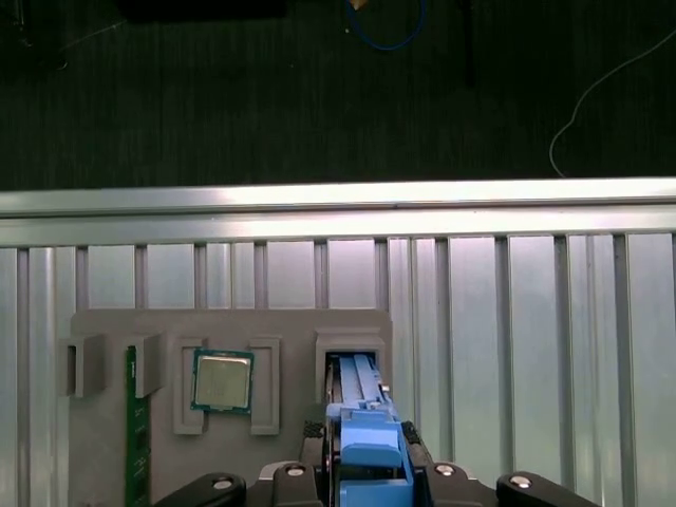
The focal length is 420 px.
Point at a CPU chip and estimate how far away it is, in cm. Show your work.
Pixel: (223, 381)
Edge pixels: (220, 412), (224, 351)
Apparent size = √((224 − 220)² + (412 − 351)²) = 61 px
Real size ≈ 3.7 cm
Depth = focal length × real size / apparent size = 420 × 3.7 / 61 = 25.5 cm
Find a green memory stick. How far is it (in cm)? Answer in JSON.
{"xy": [132, 433], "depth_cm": 24.3}
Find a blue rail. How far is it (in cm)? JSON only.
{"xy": [370, 455], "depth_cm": 11.6}
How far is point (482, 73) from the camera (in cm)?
111.3
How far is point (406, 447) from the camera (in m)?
0.124
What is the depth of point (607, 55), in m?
1.115
